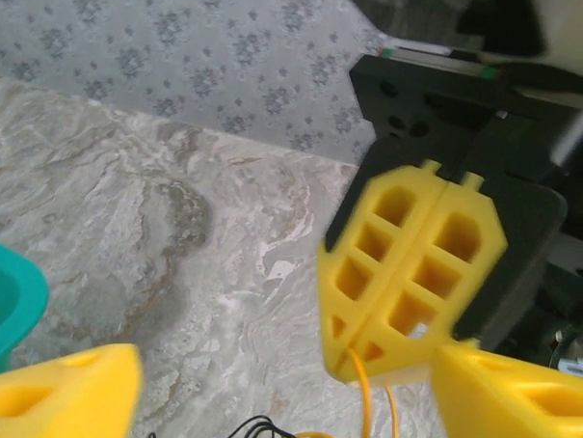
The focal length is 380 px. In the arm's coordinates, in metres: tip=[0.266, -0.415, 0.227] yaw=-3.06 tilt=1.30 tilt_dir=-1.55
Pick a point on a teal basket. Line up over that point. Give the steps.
Teal basket: pixel (6, 286)
Where the gripper would land: below the image
Gap right in the image ≈ -0.135 m
Gap up in the image ≈ 0.085 m
Image right, in the arm's axes = (cos(yaw), sin(yaw)) = (cos(-3.06), sin(-3.06)) = (-0.997, -0.082)
Image up, in the arm's axes = (-sin(yaw), cos(yaw)) = (0.082, -0.997)
Move = gap right × image right + gap up × image up = -0.135 × (-0.997, -0.082) + 0.085 × (0.082, -0.997) = (0.142, -0.074) m
Target = tip + move = (0.266, -0.415) + (0.142, -0.074) = (0.408, -0.489) m
Distance to move = √(0.142² + (-0.074)²) = 0.160 m
Lined up before moving (within 0.02 m)? 0.160 ≥ 0.02, so no
